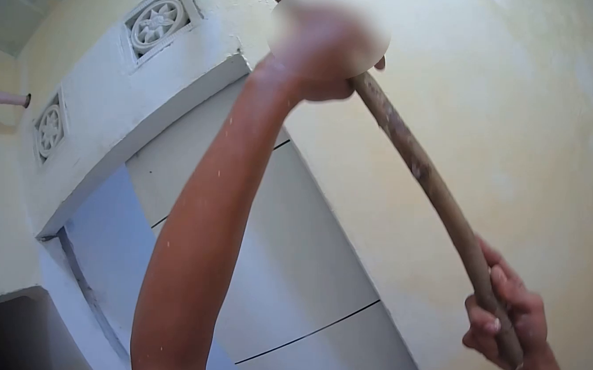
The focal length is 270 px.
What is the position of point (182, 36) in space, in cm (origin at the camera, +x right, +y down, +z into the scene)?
(-24.8, -32.0, 48.3)

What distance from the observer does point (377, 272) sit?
1.441 ft

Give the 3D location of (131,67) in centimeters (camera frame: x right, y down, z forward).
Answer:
(-37.4, -27.0, 49.0)

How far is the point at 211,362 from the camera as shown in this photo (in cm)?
56.3

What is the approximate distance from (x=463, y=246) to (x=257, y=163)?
0.616 feet

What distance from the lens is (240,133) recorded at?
0.207m

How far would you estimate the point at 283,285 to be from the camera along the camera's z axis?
54.7 centimetres

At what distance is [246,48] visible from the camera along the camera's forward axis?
1.567 feet

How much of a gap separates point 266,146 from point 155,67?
445 mm

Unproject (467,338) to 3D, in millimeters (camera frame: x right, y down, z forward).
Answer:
(165, 148, 194)

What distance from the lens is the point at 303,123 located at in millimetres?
451

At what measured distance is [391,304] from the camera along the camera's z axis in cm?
43.4

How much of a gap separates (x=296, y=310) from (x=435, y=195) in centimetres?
44.5

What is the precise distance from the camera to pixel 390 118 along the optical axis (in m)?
0.231

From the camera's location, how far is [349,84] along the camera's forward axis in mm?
257
